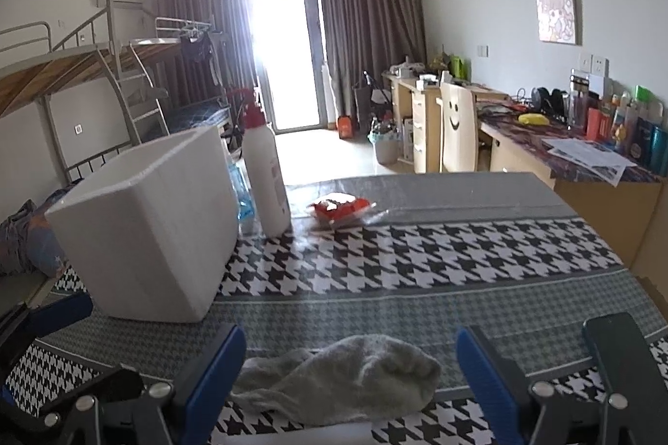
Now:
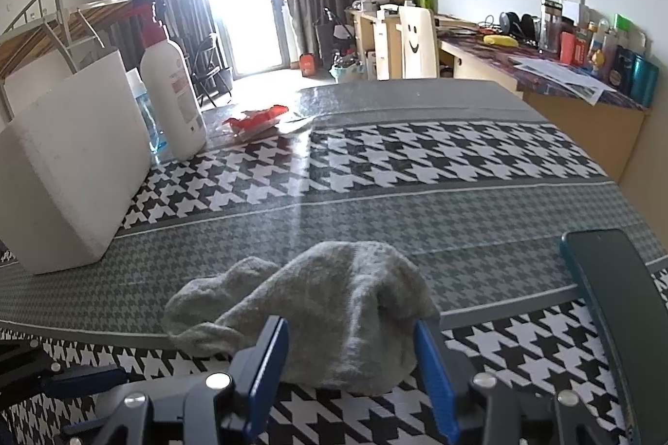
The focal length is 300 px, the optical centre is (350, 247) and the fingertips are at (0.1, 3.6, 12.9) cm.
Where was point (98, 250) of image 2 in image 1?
[201, 313]
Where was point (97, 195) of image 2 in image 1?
[202, 263]
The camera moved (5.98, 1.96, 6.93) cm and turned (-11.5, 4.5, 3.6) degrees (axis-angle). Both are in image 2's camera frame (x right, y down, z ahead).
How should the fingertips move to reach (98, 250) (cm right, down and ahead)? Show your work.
Match in image 1: (201, 313)
Lens distortion: too large to triangulate
Estimated depth ≈ 20.0 cm
Right of the camera ≈ -23.0 cm
Down from the camera ≈ 0.2 cm
From the fingertips = (right, down, depth) − fingertips = (-23.0, 0.2, 20.0) − (0.1, 3.6, 12.9) = (-23.1, -3.4, 7.1) cm
Between the fingers? no
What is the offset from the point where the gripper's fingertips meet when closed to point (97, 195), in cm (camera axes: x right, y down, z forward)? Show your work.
Match in image 1: (202, 263)
Lens distortion: too large to triangulate
Estimated depth ≈ 20.0 cm
Right of the camera ≈ -23.6 cm
Down from the camera ≈ -4.8 cm
From the fingertips = (right, down, depth) − fingertips = (-23.6, -4.8, 20.0) − (0.1, 3.6, 12.9) = (-23.7, -8.4, 7.1) cm
Between the fingers? no
